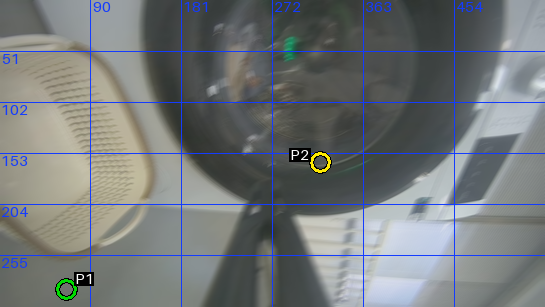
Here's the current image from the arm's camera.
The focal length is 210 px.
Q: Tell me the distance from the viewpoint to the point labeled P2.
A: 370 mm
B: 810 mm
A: A
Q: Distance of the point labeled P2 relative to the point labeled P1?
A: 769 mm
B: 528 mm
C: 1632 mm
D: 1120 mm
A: B
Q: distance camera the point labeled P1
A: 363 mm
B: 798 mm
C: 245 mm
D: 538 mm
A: A
